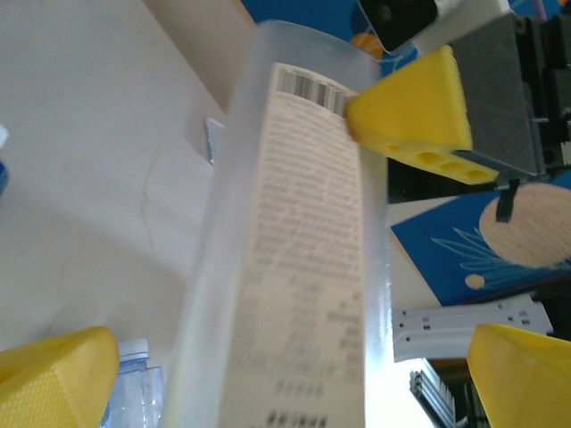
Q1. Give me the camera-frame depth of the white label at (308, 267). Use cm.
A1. 9.0 centimeters

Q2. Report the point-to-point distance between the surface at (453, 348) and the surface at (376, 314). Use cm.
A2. 37.6 centimeters

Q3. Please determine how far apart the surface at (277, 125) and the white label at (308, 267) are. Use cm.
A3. 4.3 centimeters

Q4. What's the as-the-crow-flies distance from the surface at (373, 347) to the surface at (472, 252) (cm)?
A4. 69.4 centimeters

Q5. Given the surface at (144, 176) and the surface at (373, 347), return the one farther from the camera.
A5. the surface at (144, 176)

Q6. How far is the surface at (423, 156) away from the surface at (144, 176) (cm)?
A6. 41.8 centimeters

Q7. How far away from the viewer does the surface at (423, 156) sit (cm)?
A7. 12.1 centimeters

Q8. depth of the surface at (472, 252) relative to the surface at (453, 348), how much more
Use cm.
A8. 28.6 centimeters

